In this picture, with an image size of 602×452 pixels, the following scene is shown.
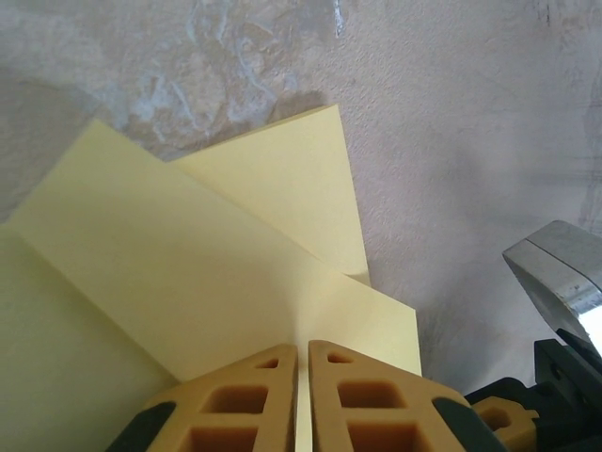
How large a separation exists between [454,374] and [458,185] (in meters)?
0.091

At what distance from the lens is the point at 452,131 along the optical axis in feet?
0.473

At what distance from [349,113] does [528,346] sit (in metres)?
0.251

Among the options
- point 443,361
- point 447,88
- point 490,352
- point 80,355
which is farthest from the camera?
point 490,352

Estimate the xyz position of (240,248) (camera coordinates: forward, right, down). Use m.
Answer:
(0.077, -0.012, 0.005)

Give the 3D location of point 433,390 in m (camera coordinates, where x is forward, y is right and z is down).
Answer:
(0.066, 0.025, 0.030)

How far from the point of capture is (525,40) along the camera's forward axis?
7.33 inches

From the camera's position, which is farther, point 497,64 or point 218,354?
point 497,64

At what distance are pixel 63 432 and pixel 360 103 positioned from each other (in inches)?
3.94

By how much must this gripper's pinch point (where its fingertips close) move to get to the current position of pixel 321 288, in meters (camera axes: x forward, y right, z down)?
(0.002, 0.005, -0.017)

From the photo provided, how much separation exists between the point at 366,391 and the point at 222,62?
7.2 centimetres

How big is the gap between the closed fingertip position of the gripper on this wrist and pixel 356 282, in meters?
0.028

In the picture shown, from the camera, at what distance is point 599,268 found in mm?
101

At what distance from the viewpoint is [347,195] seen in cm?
10.1

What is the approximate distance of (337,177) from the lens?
0.097m

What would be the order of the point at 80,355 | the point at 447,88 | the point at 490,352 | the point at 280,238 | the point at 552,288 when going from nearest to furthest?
the point at 80,355, the point at 280,238, the point at 552,288, the point at 447,88, the point at 490,352

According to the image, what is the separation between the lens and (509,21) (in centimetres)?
17.0

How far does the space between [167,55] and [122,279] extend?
0.134 ft

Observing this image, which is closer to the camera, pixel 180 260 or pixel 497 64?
pixel 180 260

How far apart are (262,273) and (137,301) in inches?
1.05

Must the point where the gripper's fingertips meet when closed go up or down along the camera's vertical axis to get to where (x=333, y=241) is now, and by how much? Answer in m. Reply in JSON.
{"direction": "up", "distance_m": 0.029}

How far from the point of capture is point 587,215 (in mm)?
354

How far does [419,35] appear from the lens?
121 mm

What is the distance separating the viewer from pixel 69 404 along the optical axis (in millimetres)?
62

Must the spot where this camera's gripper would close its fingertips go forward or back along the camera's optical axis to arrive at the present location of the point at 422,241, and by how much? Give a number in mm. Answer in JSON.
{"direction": "forward", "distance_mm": 44}

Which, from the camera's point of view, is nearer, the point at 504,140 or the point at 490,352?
the point at 504,140

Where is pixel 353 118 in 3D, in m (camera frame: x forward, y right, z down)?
(0.103, 0.016, -0.030)
